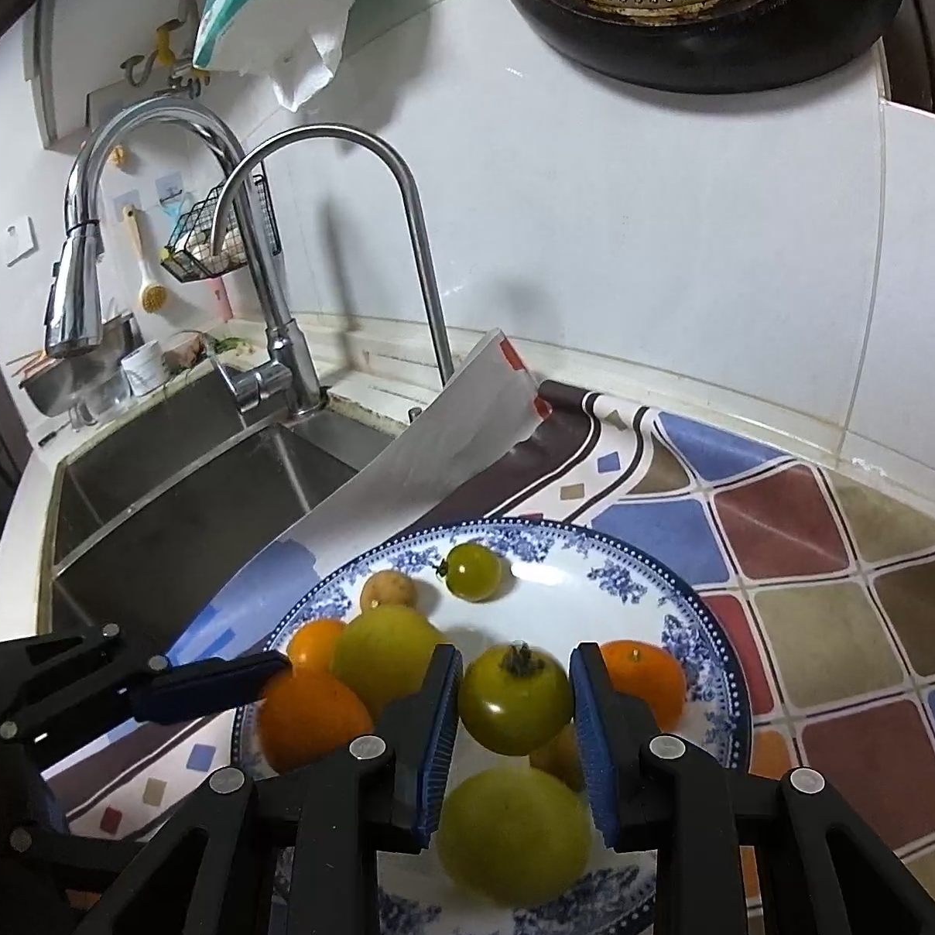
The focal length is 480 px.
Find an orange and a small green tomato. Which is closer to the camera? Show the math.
Orange: at (645, 682), depth ≈ 15.0 cm
Small green tomato: at (474, 570), depth ≈ 21.8 cm
Depths: 15.0 < 21.8
Closer: orange
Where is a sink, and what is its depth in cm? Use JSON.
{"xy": [200, 500], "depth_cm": 38.0}
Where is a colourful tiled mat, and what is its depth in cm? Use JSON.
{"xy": [896, 616], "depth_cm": 18.3}
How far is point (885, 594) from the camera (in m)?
0.19
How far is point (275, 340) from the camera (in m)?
0.41
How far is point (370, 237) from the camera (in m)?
0.38
